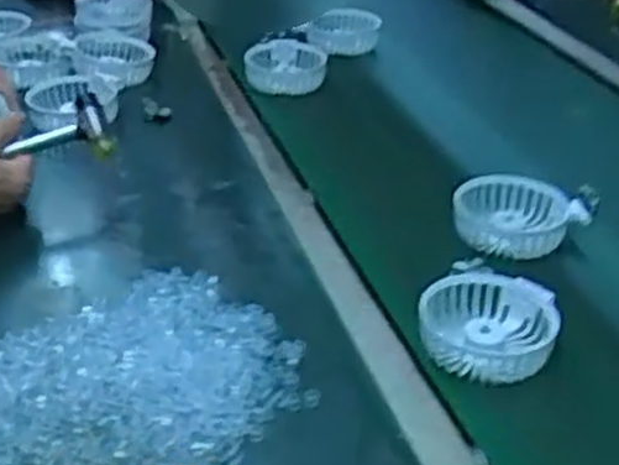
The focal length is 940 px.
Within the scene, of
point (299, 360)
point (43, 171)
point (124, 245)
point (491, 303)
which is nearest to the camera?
point (299, 360)

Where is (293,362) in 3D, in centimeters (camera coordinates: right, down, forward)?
(-1.1, 8.7, 63.6)

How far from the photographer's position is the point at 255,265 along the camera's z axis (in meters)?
0.749

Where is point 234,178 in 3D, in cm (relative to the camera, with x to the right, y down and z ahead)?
(-7.1, -5.0, 87.5)

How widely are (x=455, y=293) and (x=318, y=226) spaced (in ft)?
0.490

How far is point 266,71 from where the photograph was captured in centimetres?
107.3

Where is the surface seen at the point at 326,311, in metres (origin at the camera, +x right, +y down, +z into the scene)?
(0.012, 0.057, 0.701)

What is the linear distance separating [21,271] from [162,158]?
0.633 feet

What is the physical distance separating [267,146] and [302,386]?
401mm

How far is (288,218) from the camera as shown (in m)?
0.806

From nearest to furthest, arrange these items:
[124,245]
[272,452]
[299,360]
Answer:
[272,452] → [299,360] → [124,245]

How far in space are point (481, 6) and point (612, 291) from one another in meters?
0.744

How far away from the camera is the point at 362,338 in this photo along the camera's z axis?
684mm

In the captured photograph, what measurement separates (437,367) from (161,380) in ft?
0.623

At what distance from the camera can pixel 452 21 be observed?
1.454m

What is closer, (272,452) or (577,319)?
(272,452)

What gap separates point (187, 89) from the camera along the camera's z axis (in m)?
1.030

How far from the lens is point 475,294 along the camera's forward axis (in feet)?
2.305

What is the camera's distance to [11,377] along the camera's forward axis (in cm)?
60.7

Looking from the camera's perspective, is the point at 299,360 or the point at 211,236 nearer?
the point at 299,360

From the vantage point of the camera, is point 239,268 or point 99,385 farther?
point 239,268

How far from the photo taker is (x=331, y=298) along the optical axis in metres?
0.713

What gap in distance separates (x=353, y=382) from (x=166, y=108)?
1.531 ft
